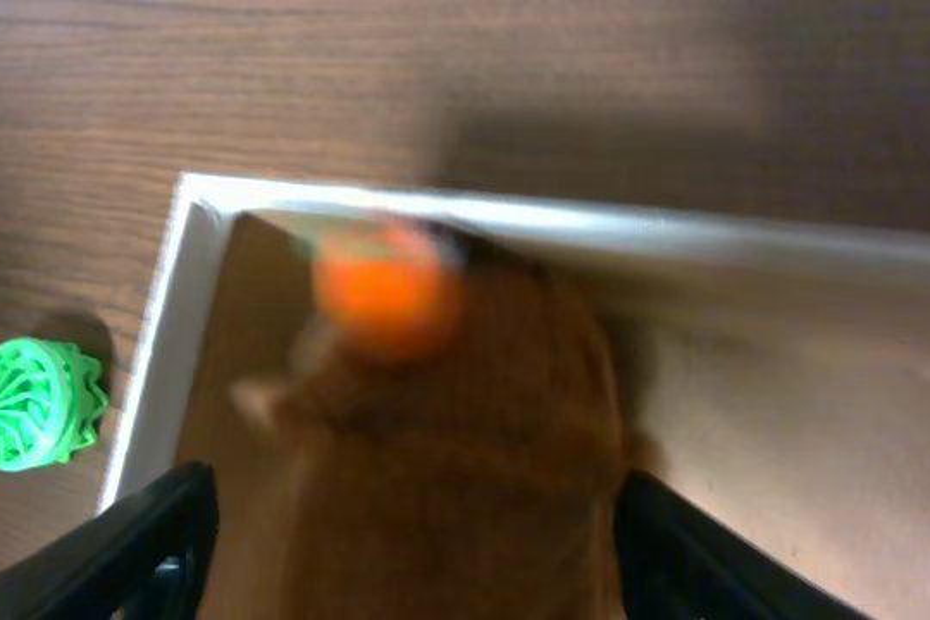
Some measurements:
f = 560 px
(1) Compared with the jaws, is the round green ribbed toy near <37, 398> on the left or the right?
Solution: left
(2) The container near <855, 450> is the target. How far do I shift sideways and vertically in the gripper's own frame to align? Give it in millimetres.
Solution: right: 116; down: 22
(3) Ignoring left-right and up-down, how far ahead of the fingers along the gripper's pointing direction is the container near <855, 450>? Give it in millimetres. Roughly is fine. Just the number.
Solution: 44
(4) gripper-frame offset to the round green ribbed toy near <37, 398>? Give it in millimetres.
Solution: left: 141; down: 48; forward: 104
